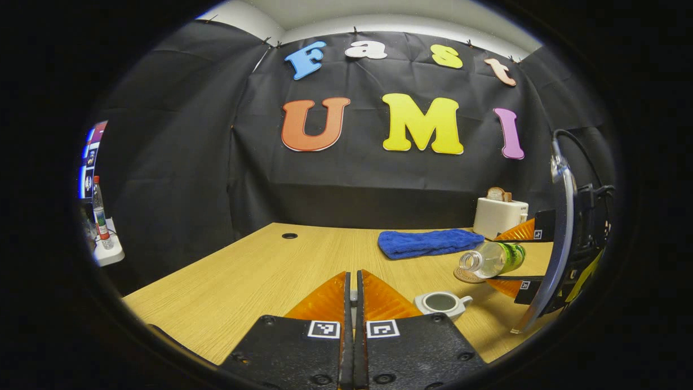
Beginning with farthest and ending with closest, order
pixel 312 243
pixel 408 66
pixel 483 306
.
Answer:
pixel 408 66
pixel 312 243
pixel 483 306

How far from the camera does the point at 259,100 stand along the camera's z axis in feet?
2.186

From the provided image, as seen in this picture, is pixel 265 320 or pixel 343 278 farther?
pixel 343 278

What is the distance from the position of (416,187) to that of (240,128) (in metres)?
0.799

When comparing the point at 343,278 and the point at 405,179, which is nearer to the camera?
the point at 343,278

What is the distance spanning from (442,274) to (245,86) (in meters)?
1.140

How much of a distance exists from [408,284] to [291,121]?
2.503 ft

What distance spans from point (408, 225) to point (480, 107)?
2.270ft

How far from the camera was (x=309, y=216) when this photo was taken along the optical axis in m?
0.682

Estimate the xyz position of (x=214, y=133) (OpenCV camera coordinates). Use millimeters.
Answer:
(-562, -299, 569)

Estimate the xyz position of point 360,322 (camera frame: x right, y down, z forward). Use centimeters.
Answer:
(0.7, 7.6, 7.2)

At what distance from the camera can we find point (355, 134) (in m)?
0.652

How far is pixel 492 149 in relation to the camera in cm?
55.2

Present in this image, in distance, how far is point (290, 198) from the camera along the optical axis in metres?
0.683

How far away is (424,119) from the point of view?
1.972 ft

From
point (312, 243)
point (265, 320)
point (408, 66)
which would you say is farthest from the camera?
point (408, 66)

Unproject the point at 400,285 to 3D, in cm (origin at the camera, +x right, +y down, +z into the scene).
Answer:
(9.9, 18.9, 28.3)

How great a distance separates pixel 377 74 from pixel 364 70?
0.227 feet

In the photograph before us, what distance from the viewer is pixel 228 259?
333mm

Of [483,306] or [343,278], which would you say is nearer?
[343,278]

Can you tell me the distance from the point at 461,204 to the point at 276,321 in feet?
2.372

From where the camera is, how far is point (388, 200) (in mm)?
636

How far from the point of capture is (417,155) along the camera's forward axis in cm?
61.5
